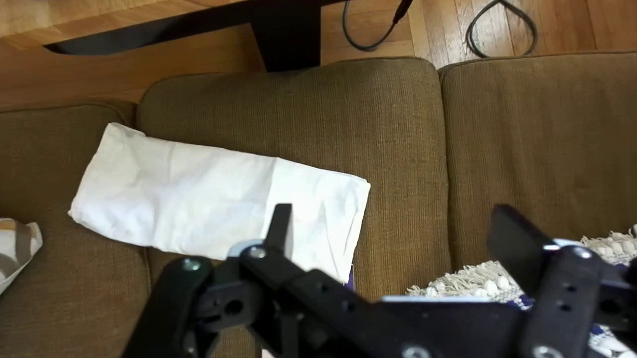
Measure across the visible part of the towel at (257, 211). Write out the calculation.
Actual size ≈ 45.8 cm
Opposite edges: (83, 175), (359, 233)
Apparent size = √((359 − 83)² + (233 − 175)²) = 282 px
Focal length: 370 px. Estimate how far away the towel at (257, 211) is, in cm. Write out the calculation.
Distance from the camera = focal length × actual size ÷ apparent size = 370 × 45.8 ÷ 282 = 60.1 cm
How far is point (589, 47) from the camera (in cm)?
114.0
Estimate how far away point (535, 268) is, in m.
0.13
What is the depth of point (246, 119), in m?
0.62
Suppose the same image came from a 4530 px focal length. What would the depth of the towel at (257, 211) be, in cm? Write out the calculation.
Distance from the camera = focal length × actual size ÷ apparent size = 4530 × 45.8 ÷ 282 = 735.7 cm
